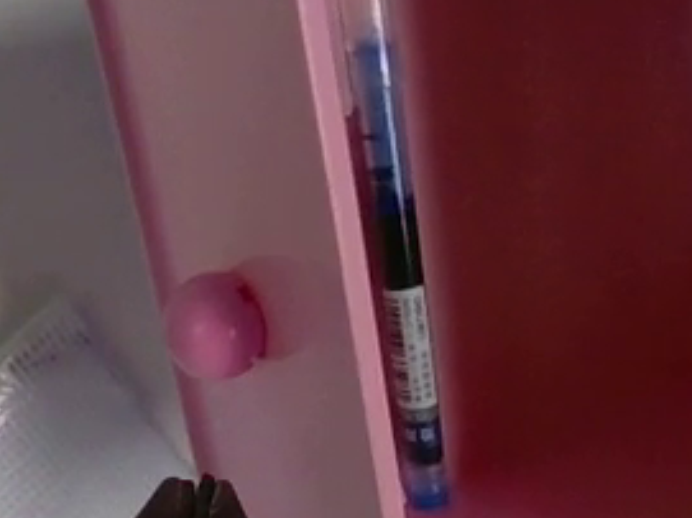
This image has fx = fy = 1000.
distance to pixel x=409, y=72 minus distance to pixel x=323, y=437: 67 mm
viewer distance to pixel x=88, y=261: 281 mm
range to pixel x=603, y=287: 223 mm
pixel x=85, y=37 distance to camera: 274 mm
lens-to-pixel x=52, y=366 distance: 276 mm
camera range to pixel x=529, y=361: 244 mm
